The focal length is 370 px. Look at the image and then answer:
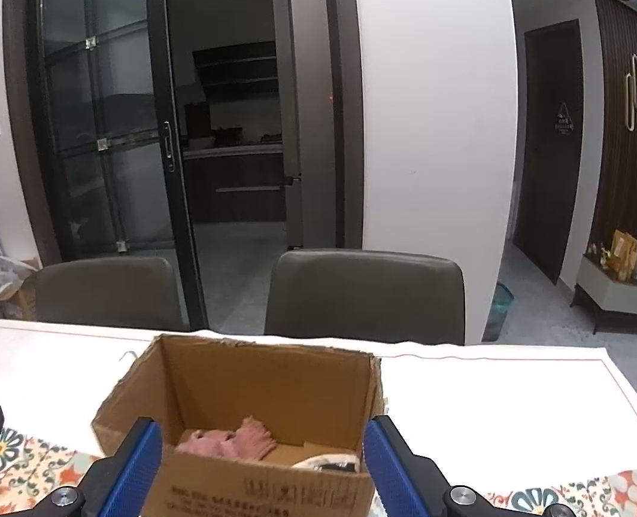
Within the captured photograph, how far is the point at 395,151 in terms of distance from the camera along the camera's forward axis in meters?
1.279

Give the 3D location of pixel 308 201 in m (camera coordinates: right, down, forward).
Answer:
(-0.042, -0.247, 1.604)

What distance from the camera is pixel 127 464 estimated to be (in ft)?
0.251

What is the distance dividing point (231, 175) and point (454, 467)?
10.637 ft

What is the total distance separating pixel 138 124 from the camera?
1365mm

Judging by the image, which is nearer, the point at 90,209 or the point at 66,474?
the point at 66,474

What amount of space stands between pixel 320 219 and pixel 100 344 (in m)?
1.156

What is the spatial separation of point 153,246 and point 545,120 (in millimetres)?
3191

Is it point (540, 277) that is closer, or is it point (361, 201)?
point (361, 201)

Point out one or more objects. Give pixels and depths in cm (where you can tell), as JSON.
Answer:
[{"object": "pale cloth", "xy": [330, 462]}, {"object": "open cardboard box", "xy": [256, 486], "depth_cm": 22.3}]

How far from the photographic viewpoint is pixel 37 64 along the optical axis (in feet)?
3.931

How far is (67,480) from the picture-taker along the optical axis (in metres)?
0.311

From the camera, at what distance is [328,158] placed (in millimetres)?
1504

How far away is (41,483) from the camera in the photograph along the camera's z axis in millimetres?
295

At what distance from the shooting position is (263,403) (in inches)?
14.77

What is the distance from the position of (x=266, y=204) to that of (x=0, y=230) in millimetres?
2289

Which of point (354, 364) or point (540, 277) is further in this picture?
point (540, 277)

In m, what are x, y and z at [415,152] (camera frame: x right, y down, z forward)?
(0.354, -0.390, 1.274)
